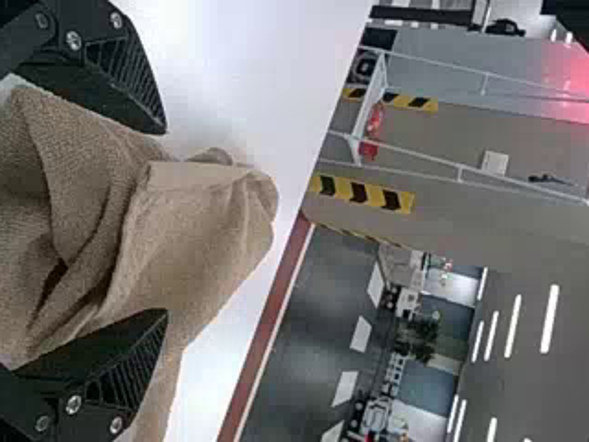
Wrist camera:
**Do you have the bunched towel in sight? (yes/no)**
yes

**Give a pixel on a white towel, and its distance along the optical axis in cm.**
I can't find the white towel in this picture.

